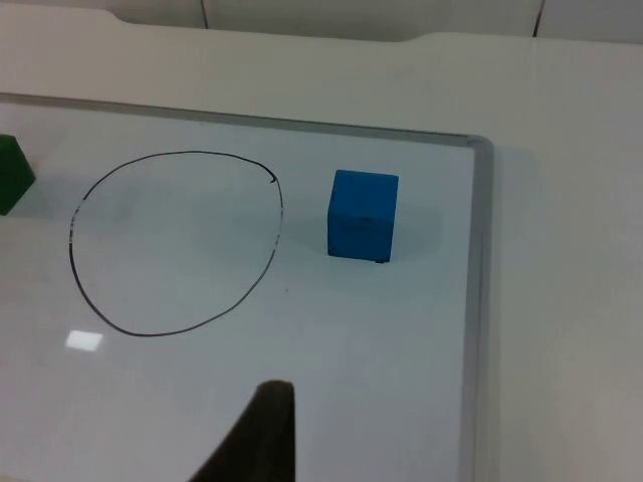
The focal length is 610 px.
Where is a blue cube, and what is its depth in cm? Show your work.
Pixel: (365, 196)
Opposite edges: (356, 258), (366, 173)
Apparent span = sqrt((366 - 356)^2 + (258 - 173)^2) = 86 px
True span ≈ 6.6 cm
Distance from the camera = focal length * true span / apparent span = 610 * 6.6 / 86 = 46.8 cm
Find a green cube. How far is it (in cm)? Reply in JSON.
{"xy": [16, 175], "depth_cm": 53.4}
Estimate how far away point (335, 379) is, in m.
0.409
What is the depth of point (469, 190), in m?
0.523
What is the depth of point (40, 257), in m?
0.496
